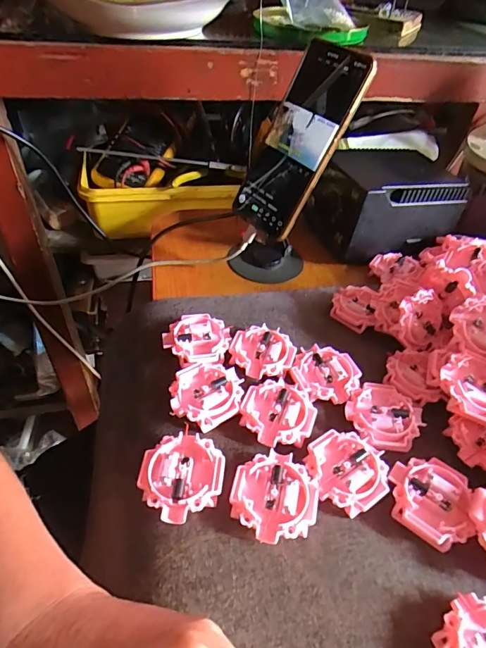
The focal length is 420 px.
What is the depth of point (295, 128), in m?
0.381
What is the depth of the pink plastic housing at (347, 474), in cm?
28.0
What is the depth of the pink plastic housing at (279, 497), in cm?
26.4
